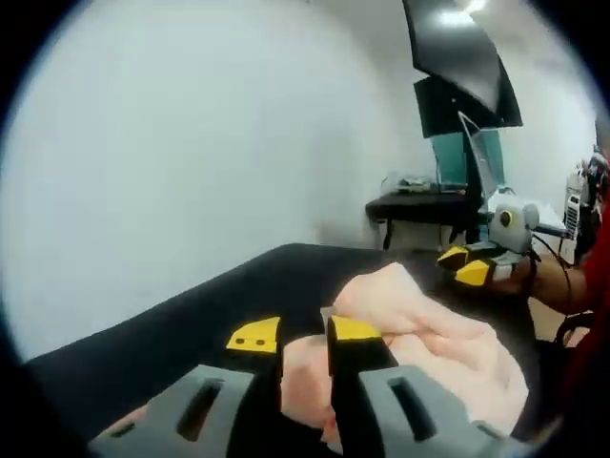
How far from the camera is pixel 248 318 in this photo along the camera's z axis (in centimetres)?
31.2

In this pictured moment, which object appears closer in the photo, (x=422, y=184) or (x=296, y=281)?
(x=296, y=281)

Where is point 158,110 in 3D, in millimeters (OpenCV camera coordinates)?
(-385, -303, 335)

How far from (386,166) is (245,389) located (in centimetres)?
152.7

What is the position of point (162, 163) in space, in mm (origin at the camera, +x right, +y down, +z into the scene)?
(-358, -160, 374)

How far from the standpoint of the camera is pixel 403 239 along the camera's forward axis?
1.32 metres

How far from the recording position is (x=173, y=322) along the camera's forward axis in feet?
0.98

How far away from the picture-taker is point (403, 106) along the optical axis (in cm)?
155.7

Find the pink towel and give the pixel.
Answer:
(429, 334)

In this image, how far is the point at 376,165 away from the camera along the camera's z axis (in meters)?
1.22

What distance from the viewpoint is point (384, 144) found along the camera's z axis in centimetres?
134.5

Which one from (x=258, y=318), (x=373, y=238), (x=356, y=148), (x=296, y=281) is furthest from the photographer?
(x=373, y=238)

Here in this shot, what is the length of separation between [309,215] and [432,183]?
1.12 meters

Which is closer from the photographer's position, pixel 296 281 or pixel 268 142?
pixel 296 281

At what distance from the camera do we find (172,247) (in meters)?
0.41

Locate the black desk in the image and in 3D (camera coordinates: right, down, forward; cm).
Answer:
(191, 324), at (-22.0, 17.5, 29.6)

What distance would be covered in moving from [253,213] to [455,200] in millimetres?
993

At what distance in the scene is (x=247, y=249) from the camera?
23.00 inches

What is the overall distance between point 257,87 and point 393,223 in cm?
109.2
